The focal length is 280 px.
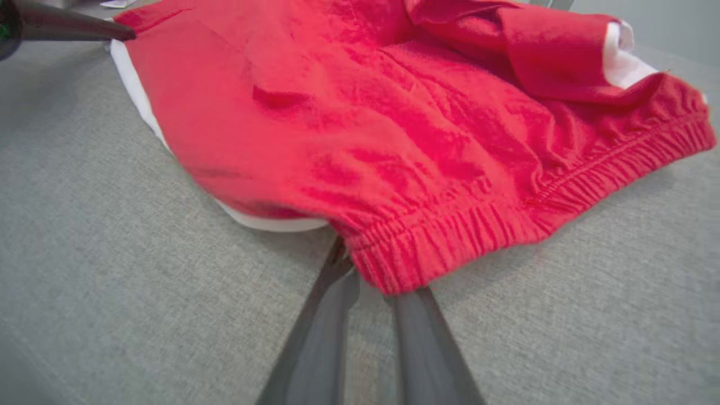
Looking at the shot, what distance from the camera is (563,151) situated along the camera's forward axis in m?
0.130

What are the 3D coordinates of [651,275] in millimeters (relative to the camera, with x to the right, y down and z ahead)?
(124, 32, 112)

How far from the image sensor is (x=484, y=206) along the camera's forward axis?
10.3 cm

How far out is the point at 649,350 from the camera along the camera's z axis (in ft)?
0.320

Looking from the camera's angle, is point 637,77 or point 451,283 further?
point 637,77

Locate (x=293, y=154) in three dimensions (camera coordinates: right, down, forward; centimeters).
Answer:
(-2.9, -2.1, 12.4)

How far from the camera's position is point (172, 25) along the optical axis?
0.203 m

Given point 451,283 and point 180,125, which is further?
point 180,125

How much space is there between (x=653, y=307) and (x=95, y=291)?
0.238 metres

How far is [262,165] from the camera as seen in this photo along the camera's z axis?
12.3cm

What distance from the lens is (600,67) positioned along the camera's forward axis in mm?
127

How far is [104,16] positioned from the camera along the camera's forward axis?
244 mm

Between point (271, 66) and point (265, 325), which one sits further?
point (271, 66)

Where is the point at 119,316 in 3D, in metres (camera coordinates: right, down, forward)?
(-0.103, 0.050, 0.115)

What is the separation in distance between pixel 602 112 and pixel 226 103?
0.199 meters

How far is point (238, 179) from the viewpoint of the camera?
12.3 centimetres

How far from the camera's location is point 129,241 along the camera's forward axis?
0.419 feet

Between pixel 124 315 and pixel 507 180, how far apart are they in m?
0.177

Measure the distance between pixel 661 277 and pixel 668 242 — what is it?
0.067 feet

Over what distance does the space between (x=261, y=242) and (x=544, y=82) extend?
16.3cm

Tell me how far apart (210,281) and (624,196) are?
0.199 metres
